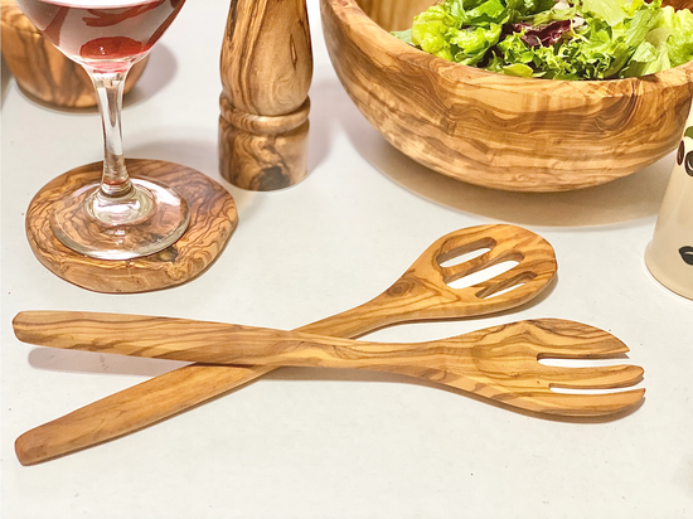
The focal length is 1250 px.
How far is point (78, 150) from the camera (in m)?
0.74
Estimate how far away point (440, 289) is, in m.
0.64
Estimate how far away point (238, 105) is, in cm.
68.9
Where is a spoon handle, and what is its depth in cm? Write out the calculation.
Position in the image: (154, 402)
Edge pixels: (18, 452), (376, 316)
Size in the image = √((376 - 18)² + (452 - 316)²) = 383 px
True size ≈ 17.0 cm
Distance = focal length × true size / size in the image = 1250 × 17.0 / 383 = 55.5 cm
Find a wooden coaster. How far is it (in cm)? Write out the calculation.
Position in the image: (148, 267)
Edge pixels: (29, 242), (236, 222)
Size in the image = √((236 - 29)² + (242 - 222)²) = 208 px
True size ≈ 10.8 cm
Distance = focal length × true size / size in the image = 1250 × 10.8 / 208 = 64.9 cm
